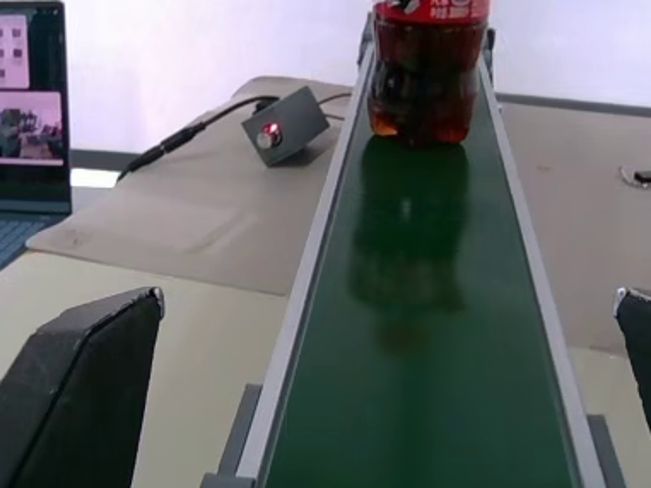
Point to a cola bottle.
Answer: (x=431, y=14)
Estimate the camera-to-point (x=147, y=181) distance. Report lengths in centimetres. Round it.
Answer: Looking through the camera, point (x=147, y=181) is about 52 cm away.
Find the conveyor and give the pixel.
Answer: (x=422, y=430)
